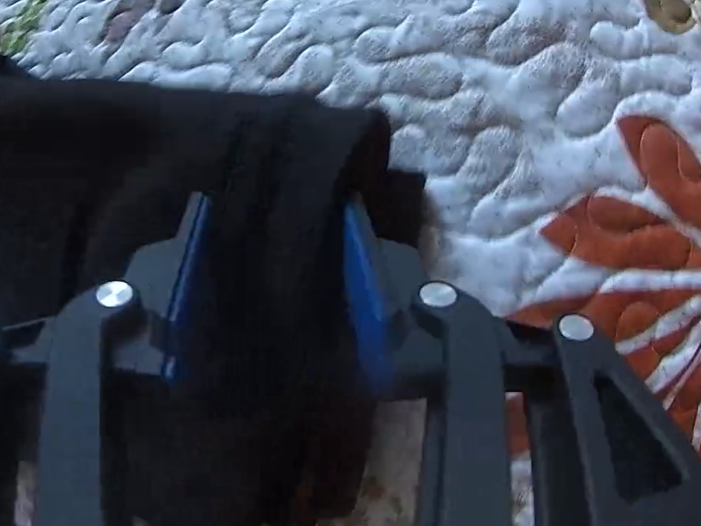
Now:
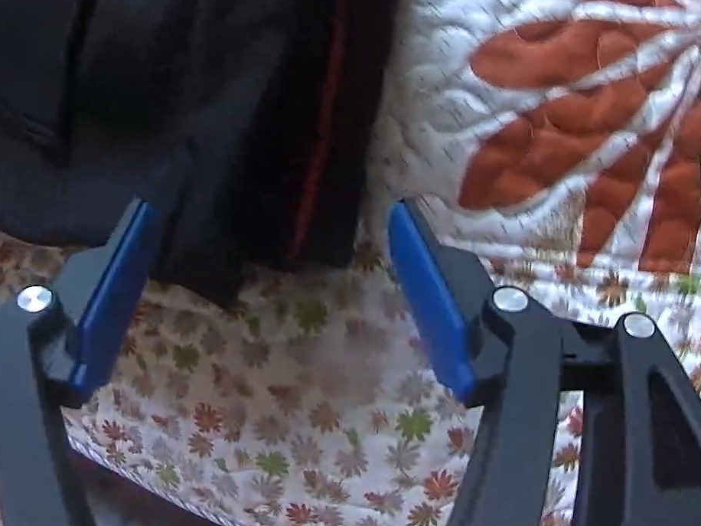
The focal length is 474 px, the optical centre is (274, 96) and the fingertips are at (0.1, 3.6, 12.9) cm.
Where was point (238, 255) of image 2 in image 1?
out of view
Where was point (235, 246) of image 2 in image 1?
[246, 519]
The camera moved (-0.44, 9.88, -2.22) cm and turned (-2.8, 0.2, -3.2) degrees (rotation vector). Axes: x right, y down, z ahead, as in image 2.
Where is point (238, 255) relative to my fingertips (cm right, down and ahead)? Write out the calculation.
Same point in image 1: out of view, so can't triangulate
Depth ~ 14.8 cm
Right of the camera ~ -1.2 cm
Down from the camera ~ 5.2 cm
Offset = (right, down, depth) - fingertips = (-1.2, 5.2, 14.8) - (0.1, 3.6, 12.9) = (-1.3, 1.6, 1.9) cm
Would the fingertips close on that exact spot? no
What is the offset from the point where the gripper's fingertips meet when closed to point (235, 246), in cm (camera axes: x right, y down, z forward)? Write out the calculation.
Same point in image 1: (246, 519)
Lens distortion: too large to triangulate
Depth ~ 14.6 cm
Right of the camera ~ -1.3 cm
Down from the camera ~ 4.8 cm
Offset = (right, down, depth) - fingertips = (-1.3, 4.8, 14.6) - (0.1, 3.6, 12.9) = (-1.4, 1.2, 1.7) cm
Would the fingertips close on that exact spot? maybe
